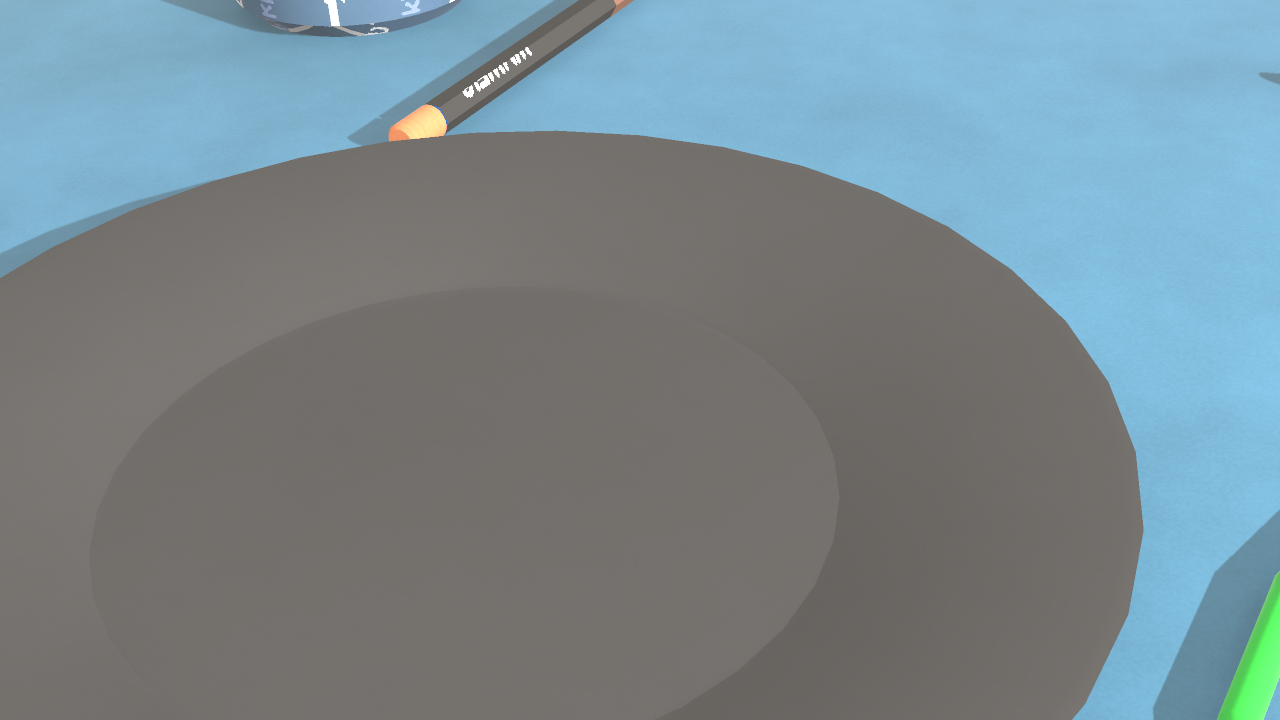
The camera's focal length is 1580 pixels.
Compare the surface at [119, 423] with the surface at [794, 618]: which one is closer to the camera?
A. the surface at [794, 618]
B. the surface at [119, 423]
A.
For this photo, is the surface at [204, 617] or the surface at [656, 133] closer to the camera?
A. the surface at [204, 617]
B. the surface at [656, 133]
A.
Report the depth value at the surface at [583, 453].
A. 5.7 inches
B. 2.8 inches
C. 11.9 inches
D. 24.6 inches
C.
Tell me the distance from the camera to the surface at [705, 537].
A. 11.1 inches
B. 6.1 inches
A.
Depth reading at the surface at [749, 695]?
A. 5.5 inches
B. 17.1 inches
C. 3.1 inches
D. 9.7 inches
D.
